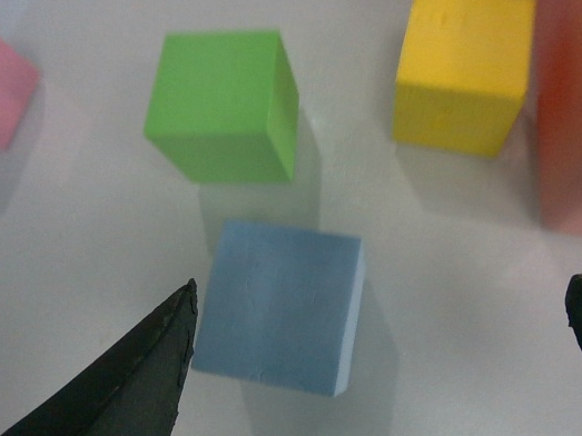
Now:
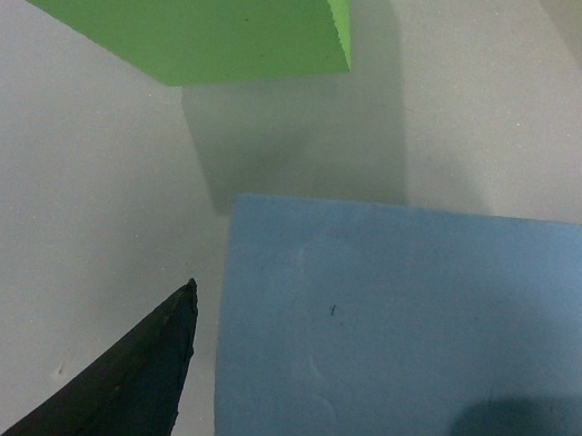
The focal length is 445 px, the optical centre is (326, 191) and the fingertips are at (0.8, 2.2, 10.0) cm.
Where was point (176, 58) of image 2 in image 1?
[202, 168]
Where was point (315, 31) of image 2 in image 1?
[271, 163]
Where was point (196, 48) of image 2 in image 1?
[213, 164]
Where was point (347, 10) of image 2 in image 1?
[292, 152]
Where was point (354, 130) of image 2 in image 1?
[291, 213]
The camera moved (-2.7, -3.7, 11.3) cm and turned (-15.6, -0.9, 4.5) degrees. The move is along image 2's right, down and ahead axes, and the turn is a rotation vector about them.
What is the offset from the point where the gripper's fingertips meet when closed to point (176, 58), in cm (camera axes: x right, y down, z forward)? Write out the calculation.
In image 1: (202, 168)
Lens distortion: small
With the camera's turn undone = (202, 168) rotated by (15.6, 0.9, -4.5) degrees = (197, 52)
Disparity in x = 197 − 176 = 21 px
Pixels from centre = 197 − 326 = -129 px
Depth = (focal length × move right − pixels from centre × move ahead) ÷ disparity = (445 × (-2.7) − (-129) × 11.3) ÷ 21 = (-1201.5 − (-1457.7)) ÷ 21 = 256.2 ÷ 21 = 12.2 cm
Right of the camera = (x − centre x) × depth ÷ focal length = (176 − 326) × 12.2 ÷ 445 = -4.1 cm
Down from the camera = (y − centre y) × depth ÷ focal length = (58 − 191) × 12.2 ÷ 445 = -3.6 cm
Offset = (right, down, depth) − fingertips = (-4.1, -3.6, 12.2) − (0.8, 2.2, 10.0) = (-4.9, -5.8, 2.2) cm
Between the fingers? no
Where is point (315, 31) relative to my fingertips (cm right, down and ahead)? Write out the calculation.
In image 1: (271, 163)
Lens distortion: small
With the camera's turn undone = (271, 163) rotated by (15.6, 0.9, -4.5) degrees = (268, 41)
Disparity in x = 268 − 315 = -47 px
Pixels from centre = 268 − 326 = -58 px
Depth = (focal length × move right − pixels from centre × move ahead) ÷ disparity = (445 × (-2.7) − (-58) × 11.3) ÷ (-47) = (-1201.5 − (-655.4)) ÷ (-47) = -546.1 ÷ (-47) = 11.6 cm
Right of the camera = (x − centre x) × depth ÷ focal length = (315 − 326) × 11.6 ÷ 445 = -0.3 cm
Down from the camera = (y − centre y) × depth ÷ focal length = (31 − 191) × 11.6 ÷ 445 = -4.2 cm
Offset = (right, down, depth) − fingertips = (-0.3, -4.2, 11.6) − (0.8, 2.2, 10.0) = (-1.1, -6.4, 1.6) cm
Between the fingers? no
